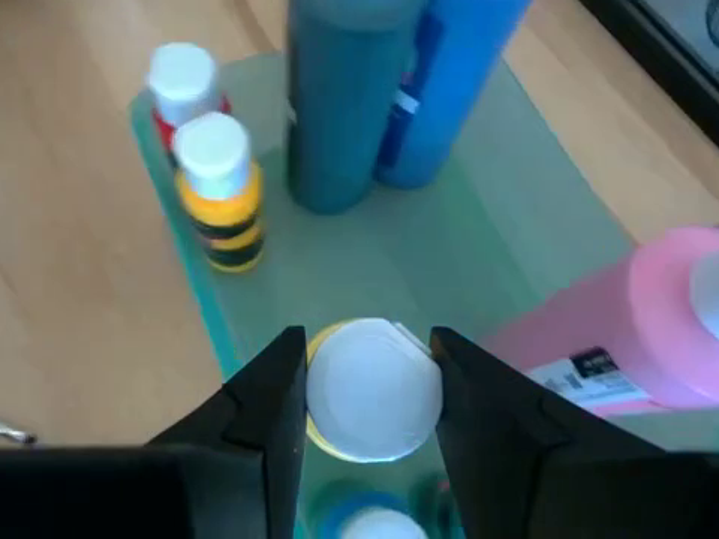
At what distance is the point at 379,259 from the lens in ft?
0.909

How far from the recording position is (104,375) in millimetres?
235

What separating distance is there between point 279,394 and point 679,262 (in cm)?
11.7

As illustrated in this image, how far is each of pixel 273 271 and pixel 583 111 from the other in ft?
0.770

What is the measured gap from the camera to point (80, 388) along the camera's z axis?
23.1 centimetres

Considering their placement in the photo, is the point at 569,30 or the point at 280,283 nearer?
the point at 280,283

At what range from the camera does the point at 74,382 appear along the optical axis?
0.232 metres

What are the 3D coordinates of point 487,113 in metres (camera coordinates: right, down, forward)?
(0.083, -0.103, 0.324)

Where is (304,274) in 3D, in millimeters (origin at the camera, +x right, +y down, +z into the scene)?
(-31, 3, 268)

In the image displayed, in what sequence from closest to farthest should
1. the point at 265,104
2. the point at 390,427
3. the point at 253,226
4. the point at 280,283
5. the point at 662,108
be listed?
the point at 390,427
the point at 253,226
the point at 280,283
the point at 265,104
the point at 662,108

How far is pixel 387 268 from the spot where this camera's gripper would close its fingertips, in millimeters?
167

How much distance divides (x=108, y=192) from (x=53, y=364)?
0.099m

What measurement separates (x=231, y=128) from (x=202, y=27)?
7.43 inches

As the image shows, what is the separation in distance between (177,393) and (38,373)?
7.0 centimetres

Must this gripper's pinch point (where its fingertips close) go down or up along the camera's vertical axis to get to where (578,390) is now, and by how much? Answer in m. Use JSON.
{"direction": "down", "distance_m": 0.023}

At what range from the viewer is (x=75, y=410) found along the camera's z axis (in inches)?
8.96

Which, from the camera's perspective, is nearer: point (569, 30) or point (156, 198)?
point (156, 198)

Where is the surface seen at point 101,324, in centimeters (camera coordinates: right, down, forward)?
(-13.4, 2.8, 24.4)

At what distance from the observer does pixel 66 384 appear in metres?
0.231

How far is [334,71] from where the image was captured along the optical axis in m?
0.178

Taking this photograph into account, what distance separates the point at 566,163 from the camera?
12.50 inches

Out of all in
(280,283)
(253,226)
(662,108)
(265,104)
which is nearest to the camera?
(253,226)

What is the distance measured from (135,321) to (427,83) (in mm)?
185

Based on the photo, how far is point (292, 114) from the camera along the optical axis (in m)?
0.214

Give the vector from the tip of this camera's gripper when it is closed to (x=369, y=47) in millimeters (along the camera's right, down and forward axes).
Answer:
(0, -94, 58)

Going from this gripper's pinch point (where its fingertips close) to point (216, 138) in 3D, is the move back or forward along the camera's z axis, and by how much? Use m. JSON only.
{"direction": "forward", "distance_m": 0.066}

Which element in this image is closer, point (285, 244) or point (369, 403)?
point (369, 403)
